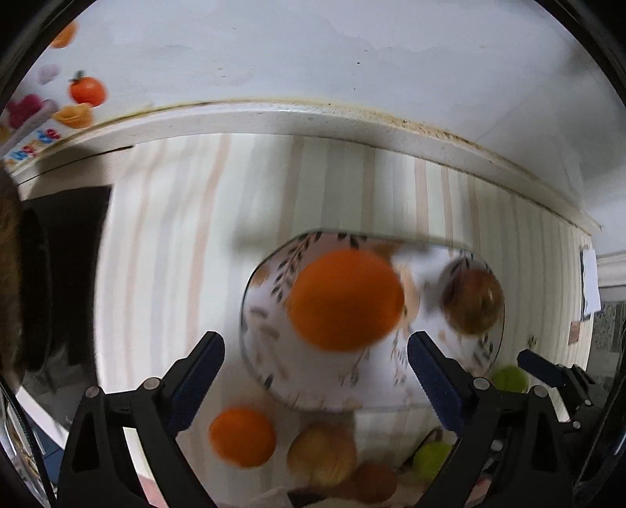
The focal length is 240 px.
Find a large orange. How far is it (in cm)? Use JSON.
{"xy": [346, 300], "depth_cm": 14.6}
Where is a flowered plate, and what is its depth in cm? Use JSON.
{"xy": [307, 378], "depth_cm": 19.9}
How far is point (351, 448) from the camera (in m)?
0.169
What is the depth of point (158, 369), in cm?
19.7
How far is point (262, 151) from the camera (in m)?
0.233
